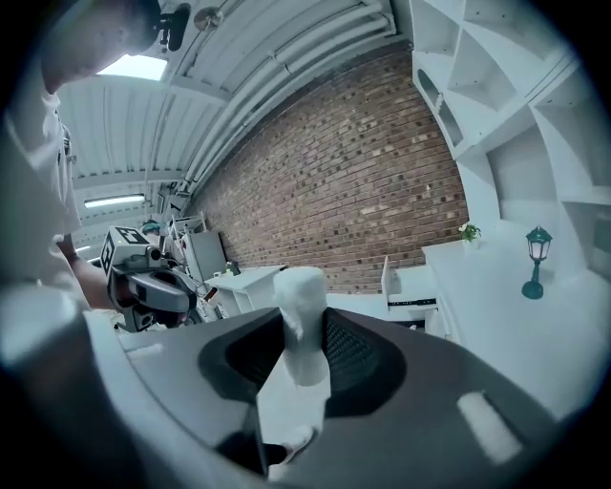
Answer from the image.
depth from camera for point (216, 251)
A rough figure will do. Answer in a sentence. The distance from the camera to point (216, 251) is 2.3 m.
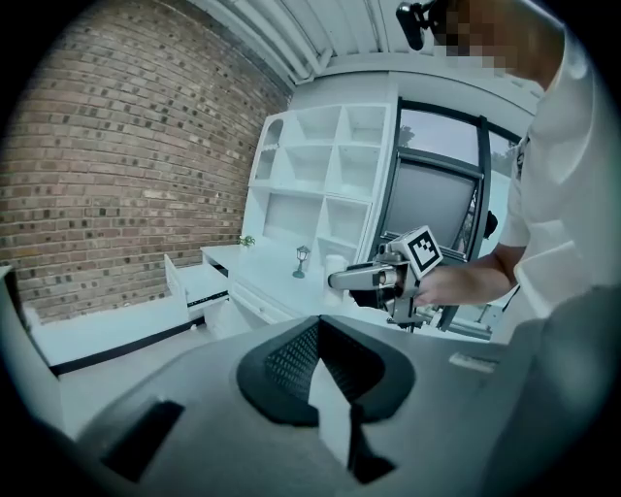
depth from camera for point (256, 186)
A rough figure will do. Answer in a sentence. The distance from the camera to point (256, 186) is 1.1 m.
